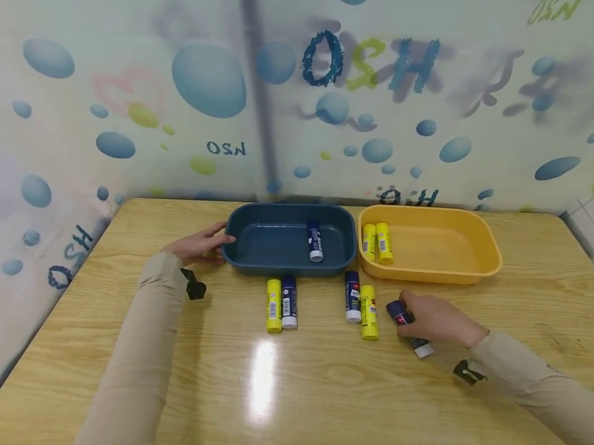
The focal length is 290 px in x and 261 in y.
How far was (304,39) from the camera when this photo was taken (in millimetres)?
417

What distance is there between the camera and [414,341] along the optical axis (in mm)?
458

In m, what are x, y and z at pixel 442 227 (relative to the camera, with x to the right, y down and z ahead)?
(0.295, 0.012, 0.595)

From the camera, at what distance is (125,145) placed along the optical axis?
1.925ft

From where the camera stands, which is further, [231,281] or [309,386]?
[231,281]

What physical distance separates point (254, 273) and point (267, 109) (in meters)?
0.334

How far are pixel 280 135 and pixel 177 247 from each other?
292mm

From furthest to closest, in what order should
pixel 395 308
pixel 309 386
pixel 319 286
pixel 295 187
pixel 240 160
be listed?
pixel 295 187
pixel 240 160
pixel 319 286
pixel 395 308
pixel 309 386

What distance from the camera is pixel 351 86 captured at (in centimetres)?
48.1

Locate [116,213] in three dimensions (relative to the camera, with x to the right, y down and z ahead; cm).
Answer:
(-41.0, -2.4, 66.8)

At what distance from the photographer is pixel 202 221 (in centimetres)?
65.9

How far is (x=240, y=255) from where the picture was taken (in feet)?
1.913

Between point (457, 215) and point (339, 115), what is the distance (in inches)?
12.64

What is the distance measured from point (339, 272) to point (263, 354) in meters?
0.204

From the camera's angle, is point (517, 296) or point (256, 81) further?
point (517, 296)

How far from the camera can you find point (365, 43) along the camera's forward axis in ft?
1.415

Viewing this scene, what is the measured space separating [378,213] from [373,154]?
13.4 cm

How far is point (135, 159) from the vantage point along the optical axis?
0.618m

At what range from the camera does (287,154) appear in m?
0.599

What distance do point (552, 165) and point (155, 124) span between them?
729 mm

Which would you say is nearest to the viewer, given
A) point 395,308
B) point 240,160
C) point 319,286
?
point 395,308

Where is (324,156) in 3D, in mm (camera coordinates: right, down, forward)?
(55, -150, 602)

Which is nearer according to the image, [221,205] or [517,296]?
[517,296]
